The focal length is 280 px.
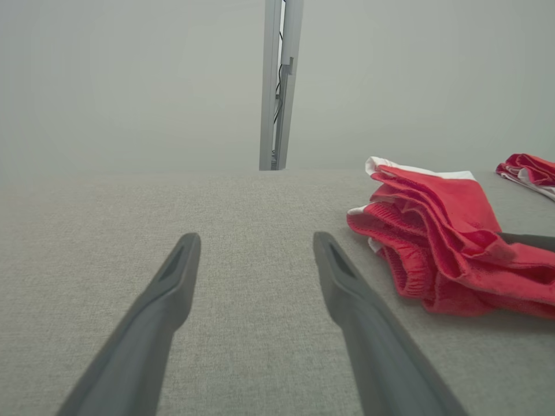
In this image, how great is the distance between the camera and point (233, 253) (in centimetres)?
25.1

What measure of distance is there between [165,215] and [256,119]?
43.2cm

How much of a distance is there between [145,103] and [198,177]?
0.32 metres

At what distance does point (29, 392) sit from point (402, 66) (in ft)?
2.60

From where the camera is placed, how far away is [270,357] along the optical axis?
0.571 feet

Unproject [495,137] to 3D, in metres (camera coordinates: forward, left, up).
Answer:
(0.789, -0.586, 0.190)

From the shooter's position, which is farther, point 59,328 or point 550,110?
point 550,110

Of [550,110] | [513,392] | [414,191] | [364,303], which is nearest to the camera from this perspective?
[364,303]

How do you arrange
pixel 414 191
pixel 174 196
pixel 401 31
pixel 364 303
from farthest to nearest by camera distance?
pixel 401 31, pixel 174 196, pixel 414 191, pixel 364 303

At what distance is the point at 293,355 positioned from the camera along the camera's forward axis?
17.7 cm

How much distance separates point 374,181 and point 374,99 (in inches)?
14.58

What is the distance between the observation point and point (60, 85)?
56.0 cm

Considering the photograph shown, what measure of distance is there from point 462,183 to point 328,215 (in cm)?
12.7

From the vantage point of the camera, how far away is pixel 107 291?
20.7cm

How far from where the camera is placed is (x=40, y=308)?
19.0 cm

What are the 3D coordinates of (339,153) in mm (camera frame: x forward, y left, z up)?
(758, -161, 140)

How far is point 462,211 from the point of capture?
0.24 meters

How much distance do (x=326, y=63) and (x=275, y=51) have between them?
11.7 centimetres

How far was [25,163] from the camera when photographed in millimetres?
623

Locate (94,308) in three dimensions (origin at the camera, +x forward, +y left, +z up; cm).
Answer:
(19.3, 13.2, -7.3)

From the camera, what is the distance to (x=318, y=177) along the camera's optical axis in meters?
0.42

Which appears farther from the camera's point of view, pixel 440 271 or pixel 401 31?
pixel 401 31

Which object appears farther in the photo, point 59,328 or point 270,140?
point 270,140
